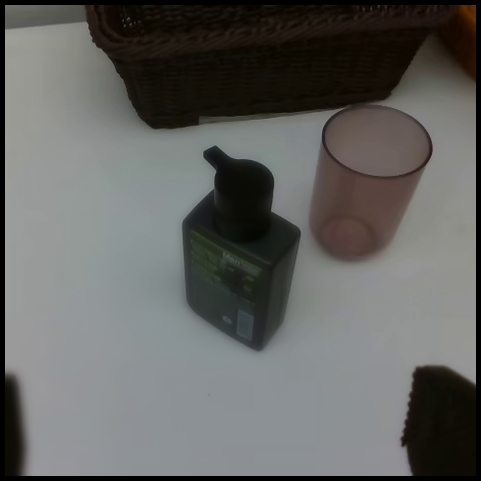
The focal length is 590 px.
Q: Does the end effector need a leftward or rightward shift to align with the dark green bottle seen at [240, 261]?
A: The lateral correction needed for the dark green bottle seen at [240, 261] is to the right.
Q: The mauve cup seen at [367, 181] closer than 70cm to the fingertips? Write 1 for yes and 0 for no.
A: 1
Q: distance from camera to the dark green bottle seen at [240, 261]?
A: Relative to the camera, the dark green bottle seen at [240, 261] sits at a depth of 32.8cm.
